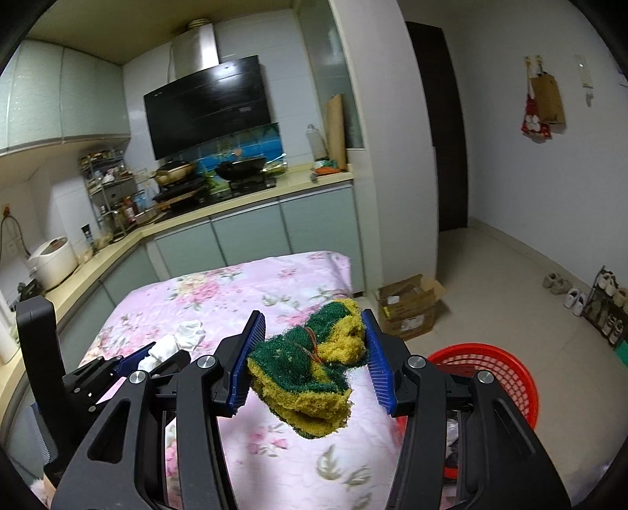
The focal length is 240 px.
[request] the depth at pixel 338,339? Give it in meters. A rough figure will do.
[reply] Approx. 0.09 m
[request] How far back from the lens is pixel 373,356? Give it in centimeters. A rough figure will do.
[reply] Approx. 9 cm
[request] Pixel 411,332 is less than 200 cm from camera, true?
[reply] Yep
